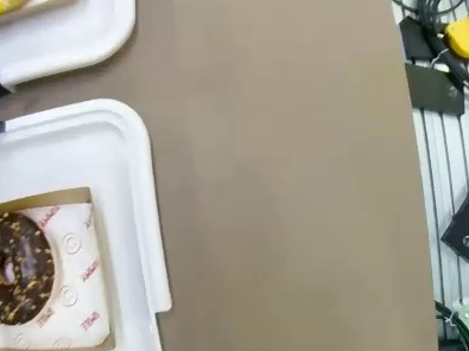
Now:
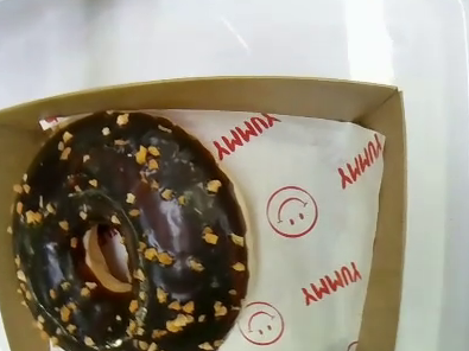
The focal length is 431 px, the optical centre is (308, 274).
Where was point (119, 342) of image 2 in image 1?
[11, 302]
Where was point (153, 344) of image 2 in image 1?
[24, 296]
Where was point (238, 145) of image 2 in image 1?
[48, 220]
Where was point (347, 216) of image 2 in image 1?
[90, 241]
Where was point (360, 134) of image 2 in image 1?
[88, 206]
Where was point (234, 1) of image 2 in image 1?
[45, 162]
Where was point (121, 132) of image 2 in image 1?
[6, 219]
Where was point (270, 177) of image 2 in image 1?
[61, 230]
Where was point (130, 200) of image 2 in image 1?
[11, 242]
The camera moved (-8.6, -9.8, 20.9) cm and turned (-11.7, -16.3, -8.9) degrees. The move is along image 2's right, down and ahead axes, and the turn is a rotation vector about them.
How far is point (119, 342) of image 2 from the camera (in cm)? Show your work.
In image 1: (11, 302)
Lens distortion: too large to triangulate
Depth ≈ 13.1 cm
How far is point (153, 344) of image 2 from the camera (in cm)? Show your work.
In image 1: (24, 296)
Lens distortion: too large to triangulate
Depth ≈ 13.0 cm
